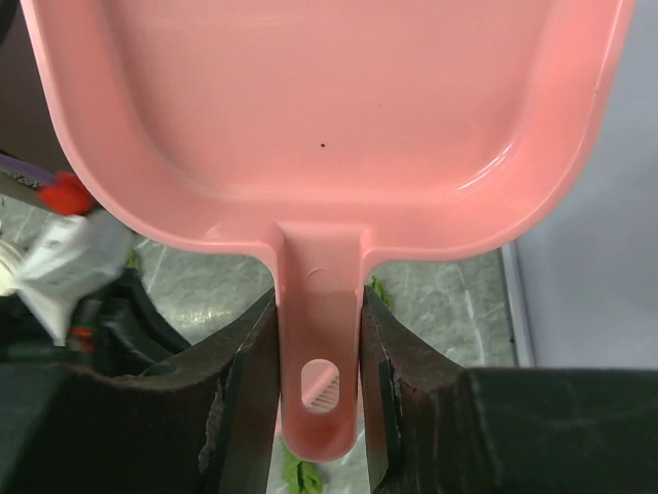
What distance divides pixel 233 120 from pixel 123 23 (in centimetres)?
3.9

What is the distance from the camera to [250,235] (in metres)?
0.116

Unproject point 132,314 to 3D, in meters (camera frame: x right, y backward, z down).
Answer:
(-0.131, -0.258, 0.045)

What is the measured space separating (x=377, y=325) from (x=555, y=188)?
0.197ft

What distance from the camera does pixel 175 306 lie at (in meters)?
0.462

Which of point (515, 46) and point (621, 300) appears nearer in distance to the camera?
point (515, 46)

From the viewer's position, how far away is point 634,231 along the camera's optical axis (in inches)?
12.00

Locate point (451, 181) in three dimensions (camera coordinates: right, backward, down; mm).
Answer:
(38, -135, -21)

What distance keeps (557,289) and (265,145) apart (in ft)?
1.287

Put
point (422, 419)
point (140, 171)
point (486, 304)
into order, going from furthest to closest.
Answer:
point (486, 304) → point (140, 171) → point (422, 419)

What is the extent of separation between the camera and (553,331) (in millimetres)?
428

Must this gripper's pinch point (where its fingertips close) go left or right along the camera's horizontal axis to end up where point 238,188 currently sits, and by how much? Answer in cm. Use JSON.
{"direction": "left", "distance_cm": 2.8}

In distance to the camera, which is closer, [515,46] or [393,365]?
[393,365]

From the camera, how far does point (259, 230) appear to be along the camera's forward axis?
0.392 feet

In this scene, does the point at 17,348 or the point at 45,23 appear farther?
the point at 17,348

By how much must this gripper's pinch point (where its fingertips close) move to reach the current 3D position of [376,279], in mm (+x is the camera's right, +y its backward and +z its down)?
(50, -308, 21)

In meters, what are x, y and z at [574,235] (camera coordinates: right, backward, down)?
(0.227, -0.383, -0.009)

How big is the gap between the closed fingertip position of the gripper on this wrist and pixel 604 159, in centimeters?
30.6

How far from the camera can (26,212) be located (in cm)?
49.7

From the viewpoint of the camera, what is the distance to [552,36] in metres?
0.112

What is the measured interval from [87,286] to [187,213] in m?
0.134

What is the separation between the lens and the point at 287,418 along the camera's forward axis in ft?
0.445

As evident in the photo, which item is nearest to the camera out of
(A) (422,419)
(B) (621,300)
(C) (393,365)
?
(A) (422,419)

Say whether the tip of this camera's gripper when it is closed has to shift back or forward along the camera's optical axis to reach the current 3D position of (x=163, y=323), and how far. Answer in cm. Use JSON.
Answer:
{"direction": "forward", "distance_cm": 14.8}

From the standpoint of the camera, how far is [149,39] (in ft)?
0.378

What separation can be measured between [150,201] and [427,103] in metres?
0.088

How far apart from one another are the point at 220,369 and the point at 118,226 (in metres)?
0.189
